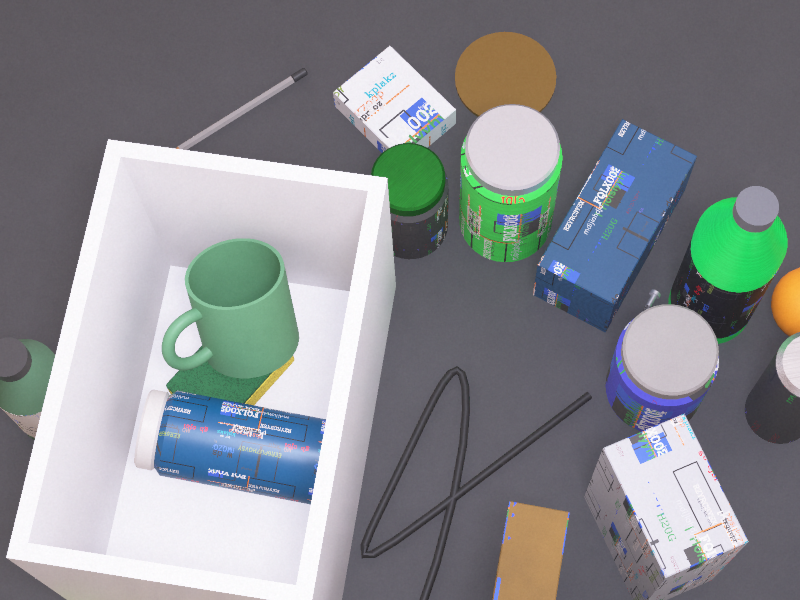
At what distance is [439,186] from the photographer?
122.7cm

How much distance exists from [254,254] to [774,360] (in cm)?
39.9

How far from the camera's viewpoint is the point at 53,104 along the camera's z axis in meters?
1.376

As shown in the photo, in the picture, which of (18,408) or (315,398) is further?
(315,398)

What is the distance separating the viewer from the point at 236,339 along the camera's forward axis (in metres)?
1.188

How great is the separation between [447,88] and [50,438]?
504 mm

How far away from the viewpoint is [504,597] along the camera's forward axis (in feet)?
3.465

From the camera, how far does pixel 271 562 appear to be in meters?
1.236

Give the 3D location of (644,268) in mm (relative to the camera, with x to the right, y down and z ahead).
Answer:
(202, -26, 1312)

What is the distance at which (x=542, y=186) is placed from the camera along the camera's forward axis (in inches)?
47.00

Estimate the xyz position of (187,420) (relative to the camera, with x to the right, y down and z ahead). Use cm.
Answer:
(-15.8, 8.9, 117.8)

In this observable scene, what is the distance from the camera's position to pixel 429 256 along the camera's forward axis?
4.333 ft

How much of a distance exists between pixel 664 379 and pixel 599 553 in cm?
15.8

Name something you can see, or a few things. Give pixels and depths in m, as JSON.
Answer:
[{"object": "jar", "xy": [230, 445], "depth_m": 1.176}]

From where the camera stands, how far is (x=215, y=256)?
1220mm

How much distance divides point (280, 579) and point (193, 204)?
0.980 feet

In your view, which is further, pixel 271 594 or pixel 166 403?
pixel 166 403

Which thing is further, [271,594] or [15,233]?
[15,233]
